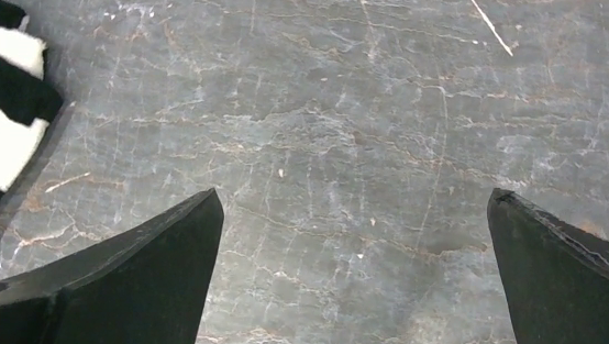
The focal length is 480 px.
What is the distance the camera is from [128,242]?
10.5cm

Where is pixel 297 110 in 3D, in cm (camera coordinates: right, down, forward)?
(-0.4, -4.5, 34.4)

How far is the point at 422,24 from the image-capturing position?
341 mm

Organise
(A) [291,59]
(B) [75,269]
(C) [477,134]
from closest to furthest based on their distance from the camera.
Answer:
(B) [75,269]
(C) [477,134]
(A) [291,59]

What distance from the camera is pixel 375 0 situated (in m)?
0.350

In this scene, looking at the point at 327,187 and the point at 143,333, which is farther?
the point at 327,187

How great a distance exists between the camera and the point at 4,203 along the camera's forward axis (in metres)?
0.367

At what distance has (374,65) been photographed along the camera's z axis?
1.119 feet

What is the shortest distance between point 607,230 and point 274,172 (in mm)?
228

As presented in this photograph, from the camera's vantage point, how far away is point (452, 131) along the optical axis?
0.323 meters

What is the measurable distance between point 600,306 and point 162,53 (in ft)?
1.151

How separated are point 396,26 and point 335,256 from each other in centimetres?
17.3

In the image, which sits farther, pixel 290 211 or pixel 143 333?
pixel 290 211

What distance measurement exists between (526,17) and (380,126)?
0.137 meters

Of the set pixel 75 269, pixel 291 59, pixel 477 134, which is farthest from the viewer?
pixel 291 59

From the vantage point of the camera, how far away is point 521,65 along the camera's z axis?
0.323 meters

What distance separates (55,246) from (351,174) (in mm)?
213

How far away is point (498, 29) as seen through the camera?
1.086ft

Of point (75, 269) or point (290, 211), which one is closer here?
point (75, 269)

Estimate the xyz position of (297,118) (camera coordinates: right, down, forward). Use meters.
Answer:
(-0.004, -0.039, 0.343)

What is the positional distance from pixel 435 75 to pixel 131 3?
24.3cm

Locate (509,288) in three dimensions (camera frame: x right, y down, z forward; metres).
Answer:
(0.057, 0.032, 0.128)

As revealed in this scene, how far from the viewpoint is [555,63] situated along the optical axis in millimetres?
319
